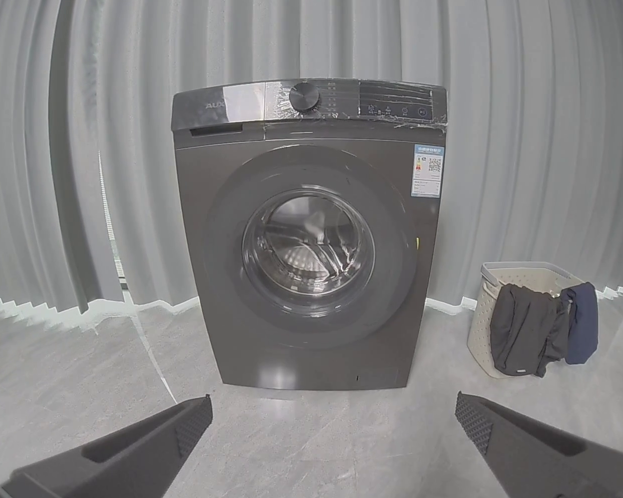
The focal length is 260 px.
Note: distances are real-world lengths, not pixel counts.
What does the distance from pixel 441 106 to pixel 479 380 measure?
847 millimetres

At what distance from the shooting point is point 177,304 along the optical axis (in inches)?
48.53

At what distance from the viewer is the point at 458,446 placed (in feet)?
1.68

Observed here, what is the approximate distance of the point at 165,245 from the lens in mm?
1134

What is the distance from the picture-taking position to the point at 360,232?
55.8cm

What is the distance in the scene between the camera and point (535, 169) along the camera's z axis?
37.77 inches

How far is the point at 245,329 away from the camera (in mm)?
666

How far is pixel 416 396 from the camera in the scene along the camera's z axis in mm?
699

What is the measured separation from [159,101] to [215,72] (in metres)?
0.28

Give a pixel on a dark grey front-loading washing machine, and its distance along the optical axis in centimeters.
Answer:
(310, 237), 58.5 centimeters

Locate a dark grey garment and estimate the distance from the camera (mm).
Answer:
(523, 330), 578 mm

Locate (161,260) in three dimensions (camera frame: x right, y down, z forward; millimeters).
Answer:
(-710, 48, 1140)

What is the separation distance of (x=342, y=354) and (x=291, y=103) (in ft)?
2.03

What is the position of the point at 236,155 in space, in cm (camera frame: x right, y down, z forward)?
(-15.8, -19.7, 52.7)

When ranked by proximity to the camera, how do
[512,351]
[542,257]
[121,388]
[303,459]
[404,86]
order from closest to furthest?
1. [404,86]
2. [303,459]
3. [512,351]
4. [121,388]
5. [542,257]

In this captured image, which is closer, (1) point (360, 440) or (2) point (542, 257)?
(1) point (360, 440)

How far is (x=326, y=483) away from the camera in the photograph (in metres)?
0.47

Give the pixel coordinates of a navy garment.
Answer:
(581, 320)

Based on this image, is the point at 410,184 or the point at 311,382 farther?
the point at 311,382

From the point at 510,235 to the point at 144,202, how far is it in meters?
1.76

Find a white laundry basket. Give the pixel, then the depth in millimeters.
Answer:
[521,274], 825 millimeters
